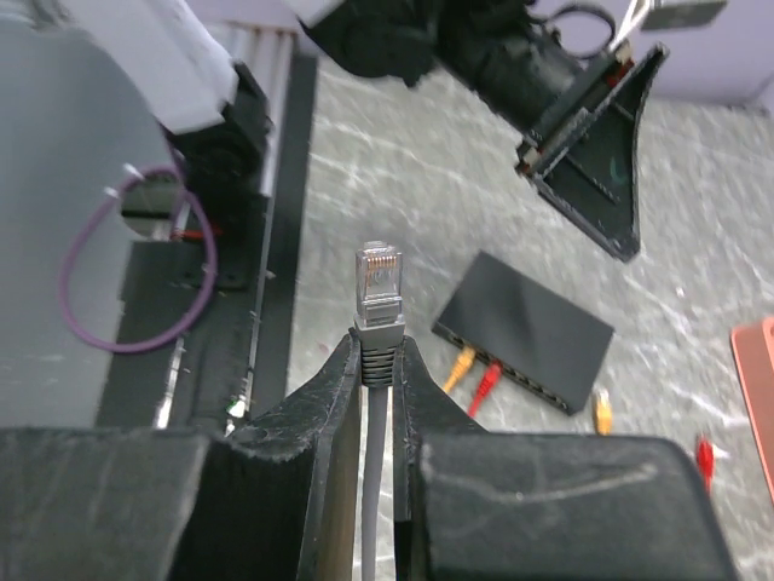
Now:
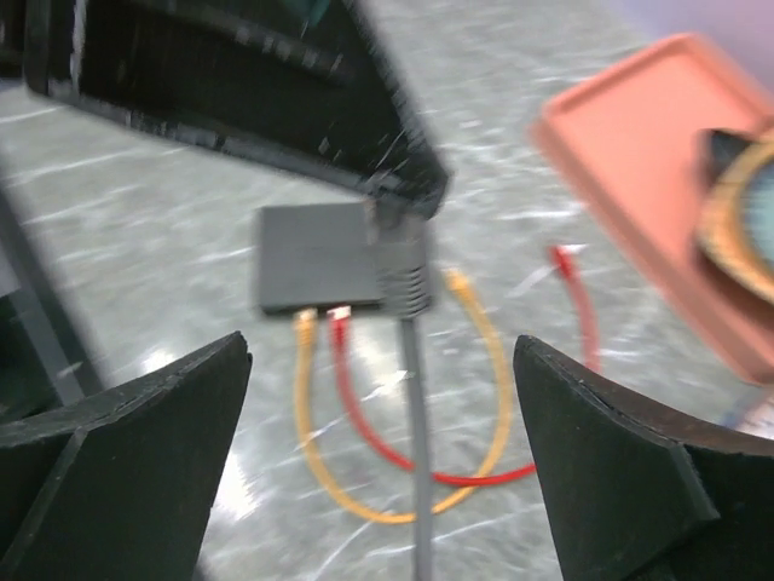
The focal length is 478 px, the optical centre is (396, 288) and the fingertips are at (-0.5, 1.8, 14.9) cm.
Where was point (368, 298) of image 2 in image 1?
[527, 373]
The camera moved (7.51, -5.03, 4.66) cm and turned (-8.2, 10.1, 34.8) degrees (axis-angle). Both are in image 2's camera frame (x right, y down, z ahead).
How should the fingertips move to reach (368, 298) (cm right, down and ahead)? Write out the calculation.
In image 1: (527, 373)
Lens distortion: small
Without the rotation = (527, 373) rotated by (8.2, -10.1, -34.8) degrees = (448, 244)
Disparity in x = 448 - 368 = 80 px
Pixels from centre = 448 - 396 = 52 px
Depth = (focal length · move right - pixels from centre · move ahead) / disparity = (478 · 7.51 - 52 · 4.66) / 80 = (3589.78 - 242.32) / 80 = 3347.46 / 80 = 41.8 cm
Right of the camera = (x - centre x) · depth / focal length = (368 - 396) · 41.8 / 478 = -2.4 cm
Down from the camera = (y - centre y) · depth / focal length = (298 - 288) · 41.8 / 478 = 0.9 cm
From the fingertips = (right, down, depth) - fingertips = (-2.4, 0.9, 41.8) - (-0.5, 1.8, 14.9) = (-1.9, -0.9, 26.9) cm
Between the fingers? no
